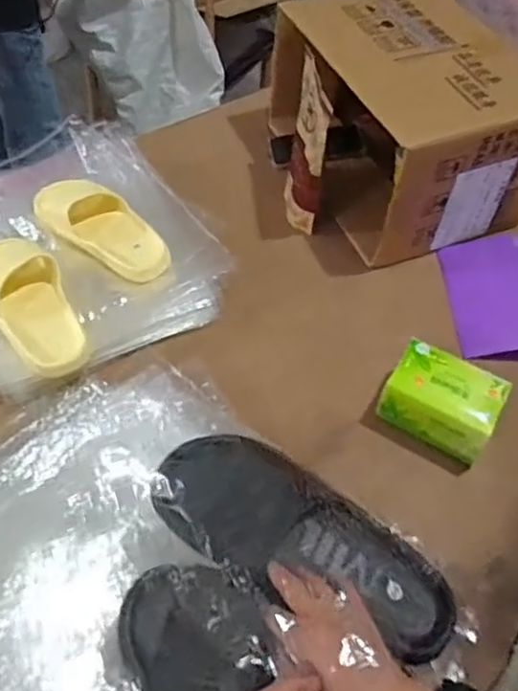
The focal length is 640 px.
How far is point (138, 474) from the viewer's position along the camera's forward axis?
61.6 cm

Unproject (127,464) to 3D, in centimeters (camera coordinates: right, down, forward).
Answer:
(-12.5, 11.2, 62.5)

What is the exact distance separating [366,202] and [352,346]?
10.66 inches

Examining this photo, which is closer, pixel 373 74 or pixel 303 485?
pixel 303 485

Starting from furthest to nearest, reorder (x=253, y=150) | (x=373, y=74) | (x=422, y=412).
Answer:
(x=253, y=150) → (x=373, y=74) → (x=422, y=412)

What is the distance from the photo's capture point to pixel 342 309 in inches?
35.86

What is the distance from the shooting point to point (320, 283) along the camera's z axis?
3.092 feet

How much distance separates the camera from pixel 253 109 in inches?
46.33

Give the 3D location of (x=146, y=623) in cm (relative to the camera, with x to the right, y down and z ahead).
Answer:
(-9.4, 23.0, 56.1)

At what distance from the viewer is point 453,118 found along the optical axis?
788 mm

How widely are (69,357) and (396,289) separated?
1.561 ft

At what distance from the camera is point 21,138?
54.44 inches

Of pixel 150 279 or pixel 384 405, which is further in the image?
pixel 150 279

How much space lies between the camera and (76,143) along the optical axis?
99.7cm

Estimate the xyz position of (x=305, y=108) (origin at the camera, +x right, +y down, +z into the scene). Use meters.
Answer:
(0.068, -0.345, 0.909)

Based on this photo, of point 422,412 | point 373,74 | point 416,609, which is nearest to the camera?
point 416,609

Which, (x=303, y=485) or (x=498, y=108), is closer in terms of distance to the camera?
(x=303, y=485)

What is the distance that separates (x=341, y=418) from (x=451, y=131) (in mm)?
386

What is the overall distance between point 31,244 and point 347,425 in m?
0.508

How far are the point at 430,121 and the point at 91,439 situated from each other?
1.837 feet

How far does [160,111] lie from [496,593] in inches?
50.70

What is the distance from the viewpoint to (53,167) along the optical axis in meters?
0.986

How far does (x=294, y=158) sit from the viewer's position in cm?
96.4
